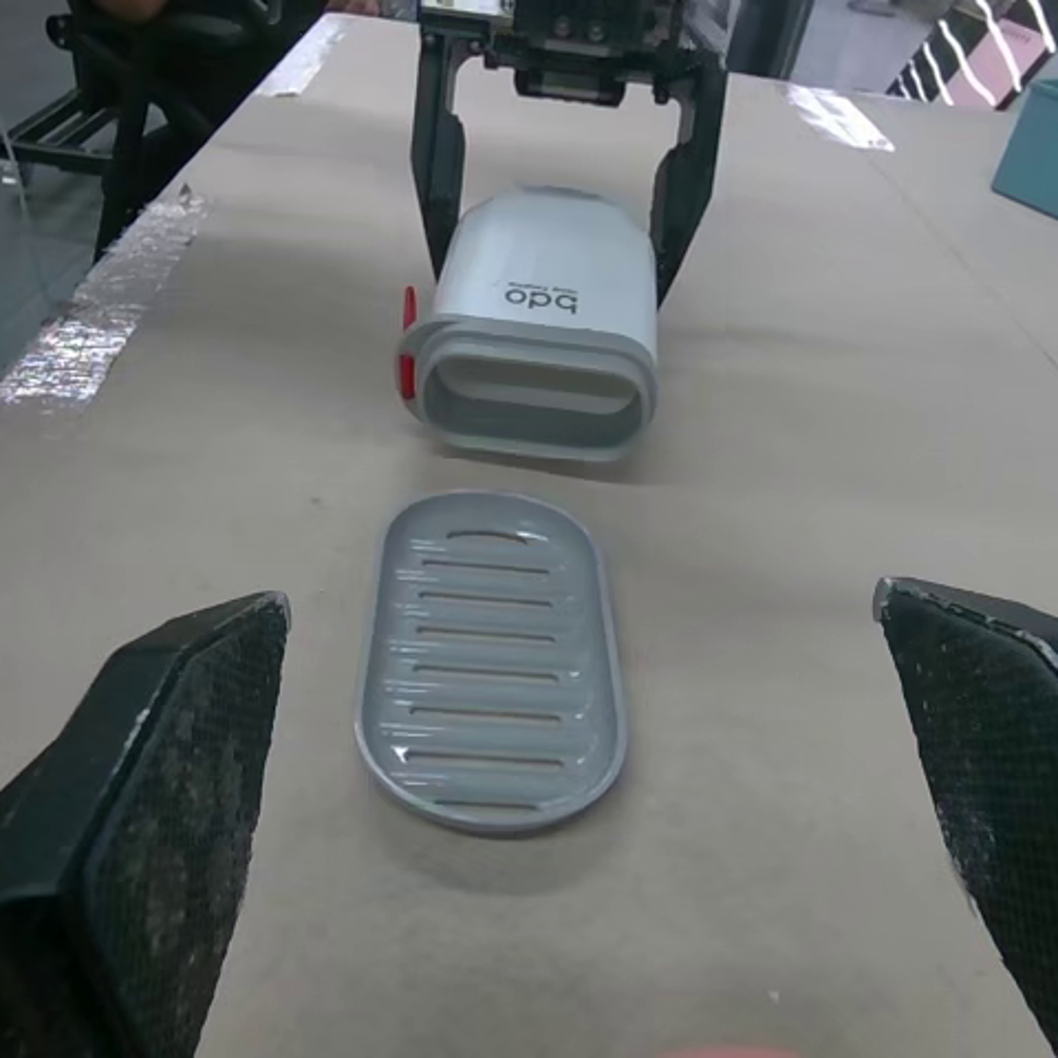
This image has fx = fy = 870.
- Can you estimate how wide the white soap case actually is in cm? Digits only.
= 6.2
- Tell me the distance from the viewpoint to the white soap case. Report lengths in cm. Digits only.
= 22.6
